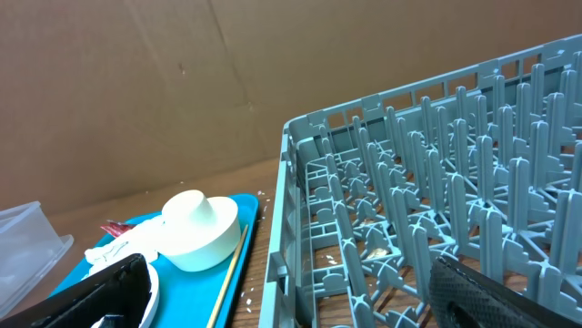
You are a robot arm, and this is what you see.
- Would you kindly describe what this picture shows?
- A gripper's dark fingers reach in from the bottom corners towards a wooden surface holding a pale grey-blue dish rack, a blue tray with white items and a thin wooden stick on it, and a clear plastic container at the left edge.
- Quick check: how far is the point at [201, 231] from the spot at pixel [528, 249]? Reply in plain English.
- Around 344 mm.
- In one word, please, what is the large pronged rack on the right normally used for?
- Drying
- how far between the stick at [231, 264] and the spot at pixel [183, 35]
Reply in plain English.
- Roughly 426 mm.
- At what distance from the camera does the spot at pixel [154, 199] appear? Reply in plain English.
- The depth is 653 mm.
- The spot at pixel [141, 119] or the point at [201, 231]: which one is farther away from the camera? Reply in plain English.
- The spot at pixel [141, 119] sits farther back.
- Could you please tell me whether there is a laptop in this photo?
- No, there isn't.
